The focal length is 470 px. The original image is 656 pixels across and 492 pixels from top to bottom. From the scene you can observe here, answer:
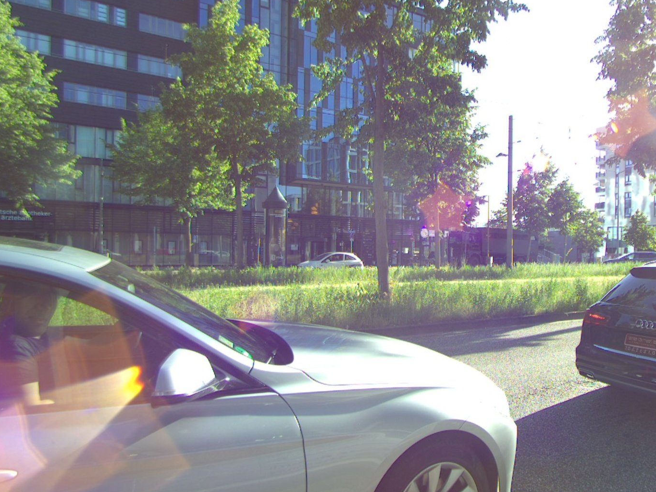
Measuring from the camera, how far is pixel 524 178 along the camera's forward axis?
4171cm

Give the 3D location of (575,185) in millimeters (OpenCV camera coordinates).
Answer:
(15100, -3556, 27523)

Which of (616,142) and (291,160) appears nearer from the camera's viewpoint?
(616,142)

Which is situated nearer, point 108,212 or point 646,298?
point 646,298

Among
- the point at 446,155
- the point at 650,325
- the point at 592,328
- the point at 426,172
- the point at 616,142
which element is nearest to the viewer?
the point at 650,325

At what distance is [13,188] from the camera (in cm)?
2766

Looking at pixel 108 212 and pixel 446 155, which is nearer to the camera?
pixel 446 155

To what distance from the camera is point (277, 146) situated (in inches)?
765

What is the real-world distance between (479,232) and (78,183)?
34.2 meters

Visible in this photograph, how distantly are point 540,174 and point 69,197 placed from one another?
39585 millimetres

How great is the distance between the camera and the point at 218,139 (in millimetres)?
18553

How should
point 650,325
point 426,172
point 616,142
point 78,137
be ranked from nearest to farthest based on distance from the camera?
1. point 650,325
2. point 616,142
3. point 426,172
4. point 78,137

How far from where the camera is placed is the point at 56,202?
39.1 meters

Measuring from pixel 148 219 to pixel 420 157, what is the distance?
28.3m

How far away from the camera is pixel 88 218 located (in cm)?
4011

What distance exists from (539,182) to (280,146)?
30.8 metres

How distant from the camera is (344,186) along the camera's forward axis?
2072 inches

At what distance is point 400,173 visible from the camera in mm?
20771

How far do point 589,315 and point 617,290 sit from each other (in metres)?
0.36

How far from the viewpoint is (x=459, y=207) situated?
1418 inches

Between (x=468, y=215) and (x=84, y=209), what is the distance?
31.0 meters

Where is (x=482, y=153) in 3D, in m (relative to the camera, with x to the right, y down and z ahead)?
(7.81, -4.53, 23.29)

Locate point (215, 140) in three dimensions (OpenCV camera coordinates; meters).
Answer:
(-4.19, -3.81, 18.33)
